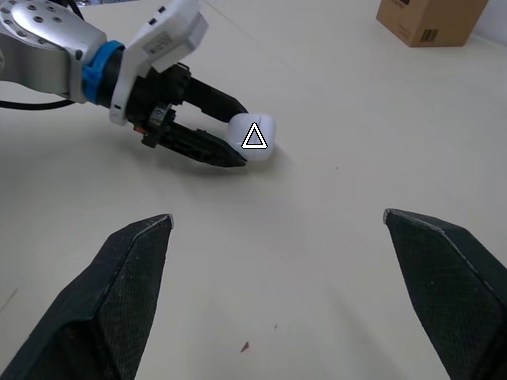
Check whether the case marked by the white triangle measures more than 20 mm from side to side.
yes
